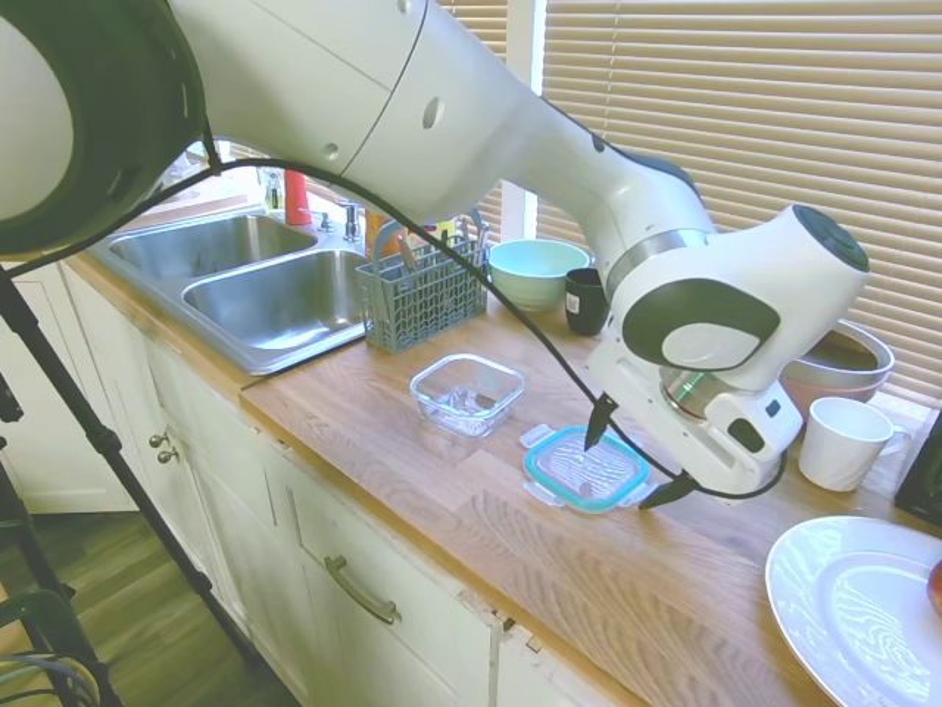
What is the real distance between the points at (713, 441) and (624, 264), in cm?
20.8
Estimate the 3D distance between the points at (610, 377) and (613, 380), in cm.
0.4
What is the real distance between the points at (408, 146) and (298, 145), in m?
0.051
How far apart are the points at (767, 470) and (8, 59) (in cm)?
52.7
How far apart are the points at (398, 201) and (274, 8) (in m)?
0.095
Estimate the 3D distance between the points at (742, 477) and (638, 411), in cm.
11.0
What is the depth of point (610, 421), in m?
0.609
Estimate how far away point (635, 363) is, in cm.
55.0
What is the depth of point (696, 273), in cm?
37.4
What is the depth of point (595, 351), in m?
0.580
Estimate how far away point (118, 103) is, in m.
0.188
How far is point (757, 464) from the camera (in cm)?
47.8
